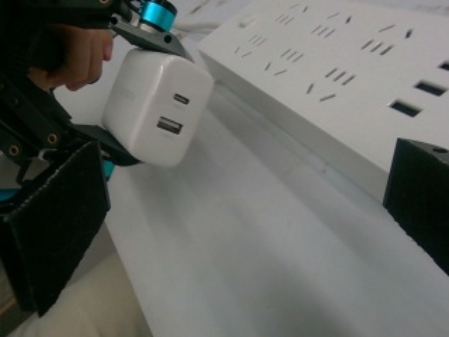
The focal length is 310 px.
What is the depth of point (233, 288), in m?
0.15
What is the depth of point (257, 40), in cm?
22.0
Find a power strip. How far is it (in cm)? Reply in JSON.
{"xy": [362, 73], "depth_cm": 15.2}
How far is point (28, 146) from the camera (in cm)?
14.8
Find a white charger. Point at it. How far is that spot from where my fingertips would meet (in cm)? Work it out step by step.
Where the fingertips would meet: at (245, 186), depth: about 11.2 cm
White charger: at (163, 87), depth: about 12.6 cm
Forward = object depth - fingertip depth = 12.6 - 11.2 = 1.4 cm
Right of the fingertips: about -3.3 cm
Down from the fingertips: about -4.0 cm
Distance = sqrt(forward^2 + right^2 + down^2) = sqrt(1.4^2 + (-3.3)^2 + (-4.0)^2) = 5.4 cm
